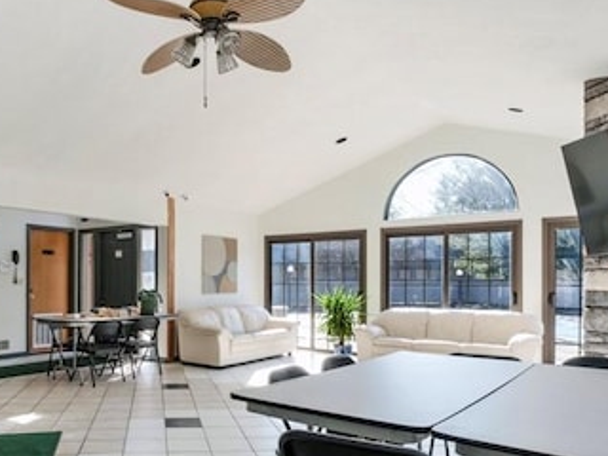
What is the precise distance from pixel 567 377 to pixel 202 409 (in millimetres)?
3097

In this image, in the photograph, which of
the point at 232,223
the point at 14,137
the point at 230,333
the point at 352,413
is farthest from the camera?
the point at 232,223

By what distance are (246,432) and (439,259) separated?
182 inches

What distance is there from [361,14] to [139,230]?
15.3 ft

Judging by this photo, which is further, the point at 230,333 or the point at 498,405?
the point at 230,333

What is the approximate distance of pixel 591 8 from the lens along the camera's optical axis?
3.68 metres

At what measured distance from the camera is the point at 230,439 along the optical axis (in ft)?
12.6

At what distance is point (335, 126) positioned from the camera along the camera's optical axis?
676 cm

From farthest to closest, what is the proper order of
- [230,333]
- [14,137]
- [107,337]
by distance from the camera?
[230,333] > [107,337] > [14,137]

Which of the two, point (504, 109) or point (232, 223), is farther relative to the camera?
point (232, 223)

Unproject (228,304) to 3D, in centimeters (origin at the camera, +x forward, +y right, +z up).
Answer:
(841, -126, -127)

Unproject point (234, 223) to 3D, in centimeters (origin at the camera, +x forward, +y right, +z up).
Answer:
(876, -121, 6)

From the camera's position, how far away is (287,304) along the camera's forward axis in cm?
907

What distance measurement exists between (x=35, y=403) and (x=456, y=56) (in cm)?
494

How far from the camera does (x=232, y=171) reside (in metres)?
7.25

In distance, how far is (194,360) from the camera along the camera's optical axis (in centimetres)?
709

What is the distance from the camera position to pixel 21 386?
5301mm

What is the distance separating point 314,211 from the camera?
29.0 feet

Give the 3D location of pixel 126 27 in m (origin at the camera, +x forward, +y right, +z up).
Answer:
(3.88, -1.33, 1.47)

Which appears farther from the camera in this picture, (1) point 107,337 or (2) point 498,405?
(1) point 107,337

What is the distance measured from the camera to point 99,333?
572 cm

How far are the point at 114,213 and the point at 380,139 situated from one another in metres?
3.77

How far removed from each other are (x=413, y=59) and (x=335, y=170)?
11.1ft
